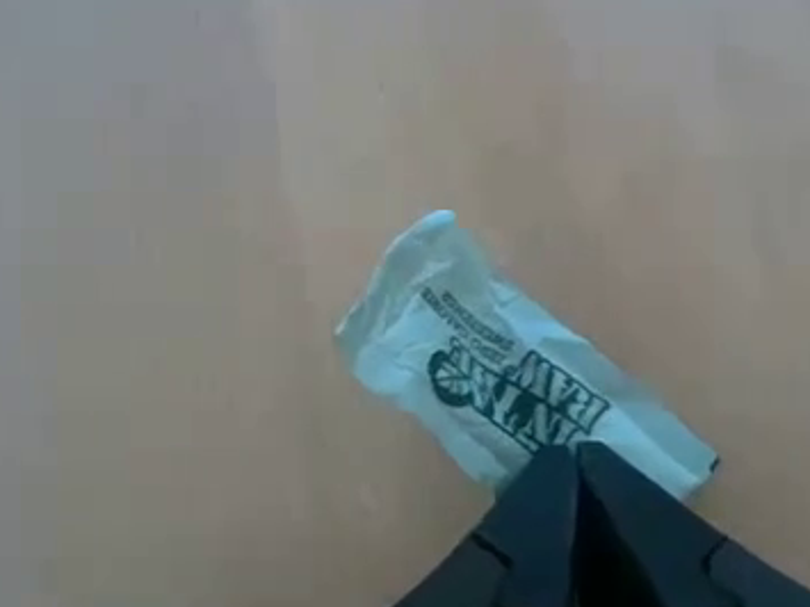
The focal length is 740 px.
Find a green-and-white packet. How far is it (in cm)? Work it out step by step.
Location: (452, 345)
Opposite edges: (457, 462), (573, 334)
Apparent size = √((573 − 457)² + (462 − 334)²) = 173 px
Physical size ≈ 2.6 cm
Depth = focal length × physical size / apparent size = 740 × 2.6 / 173 = 11.1 cm
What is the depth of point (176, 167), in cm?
12.7
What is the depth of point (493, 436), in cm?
11.0
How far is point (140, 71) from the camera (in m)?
0.13
